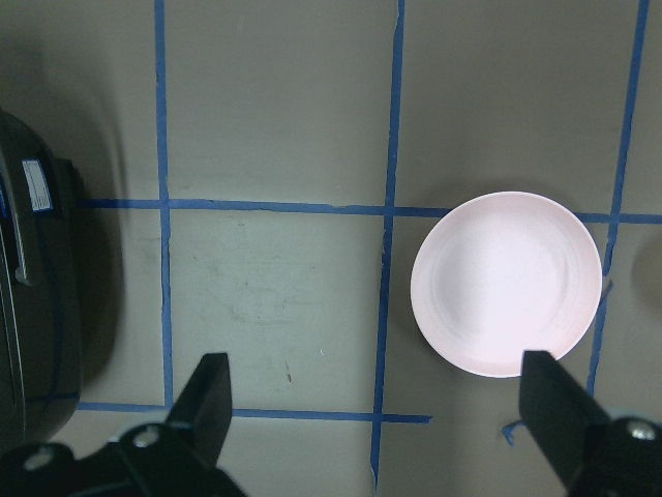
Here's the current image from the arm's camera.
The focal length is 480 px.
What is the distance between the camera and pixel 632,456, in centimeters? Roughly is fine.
9 centimeters
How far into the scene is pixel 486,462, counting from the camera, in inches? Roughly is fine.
22 inches
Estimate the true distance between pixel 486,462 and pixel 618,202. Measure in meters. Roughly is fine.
0.32 meters
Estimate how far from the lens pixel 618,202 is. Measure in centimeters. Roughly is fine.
51 centimeters
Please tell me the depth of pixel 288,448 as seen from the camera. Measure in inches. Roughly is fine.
22 inches
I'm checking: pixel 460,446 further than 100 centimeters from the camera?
no
